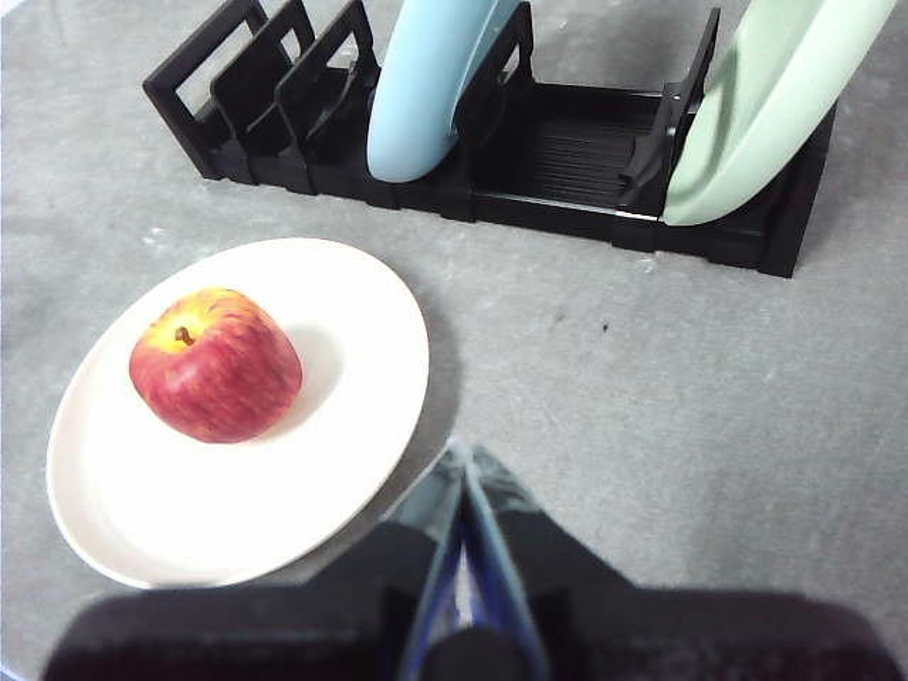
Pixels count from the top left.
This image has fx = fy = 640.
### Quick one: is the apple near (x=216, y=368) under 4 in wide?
Yes

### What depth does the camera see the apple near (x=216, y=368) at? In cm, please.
28 cm

